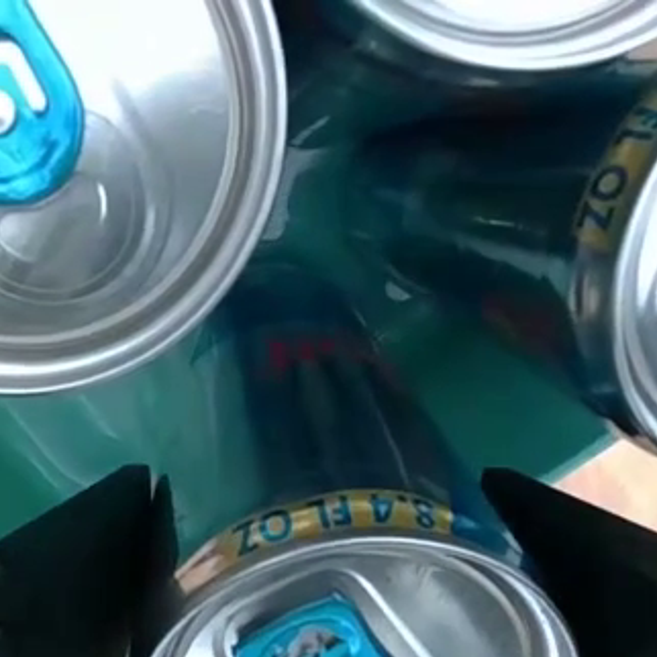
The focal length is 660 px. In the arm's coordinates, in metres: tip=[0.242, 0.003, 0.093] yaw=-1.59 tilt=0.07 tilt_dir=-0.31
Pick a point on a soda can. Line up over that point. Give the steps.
Soda can: pixel (368, 570)
Spot straight below the gripper: (319, 484)
Error right in the picture: about 0.001 m
Error up in the picture: about 0.008 m, ignoring height (the point only appears below the landing spot because of the viewpoint)
Picture right, in the arm's axes = (cos(yaw), sin(yaw)) = (cos(-1.59), sin(-1.59)) = (-0.019, -1.000)
Picture up, in the arm's axes = (-sin(yaw), cos(yaw)) = (1.000, -0.019)
Move = error right * picture right + error up * picture up = 0.001 * (-0.019, -1.000) + 0.008 * (1.000, -0.019) = (0.008, -0.001) m
Goal = tip + move = (0.242, 0.003) + (0.008, -0.001) = (0.250, 0.002) m
Distance to move = sqrt(0.008^2 + (-0.001)^2) = 0.008 m
Lined up before the move (within 0.02 m)? 0.008 < 0.02, so yes
